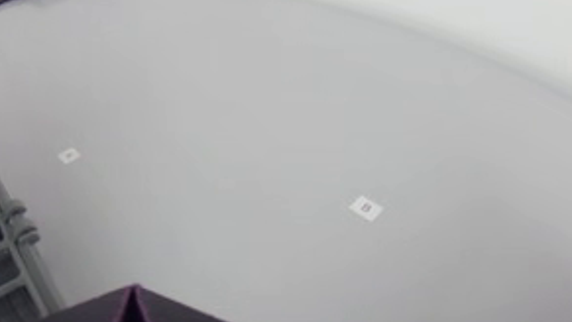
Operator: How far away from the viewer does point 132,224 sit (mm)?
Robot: 275 millimetres.
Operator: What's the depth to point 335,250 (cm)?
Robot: Maybe 25.8 centimetres.
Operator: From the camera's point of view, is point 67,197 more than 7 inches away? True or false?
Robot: true
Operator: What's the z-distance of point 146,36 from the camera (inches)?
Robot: 20.3 inches, roughly.
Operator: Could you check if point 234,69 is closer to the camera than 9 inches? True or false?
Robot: false
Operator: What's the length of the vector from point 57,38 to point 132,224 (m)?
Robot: About 0.402 metres, straight-line.
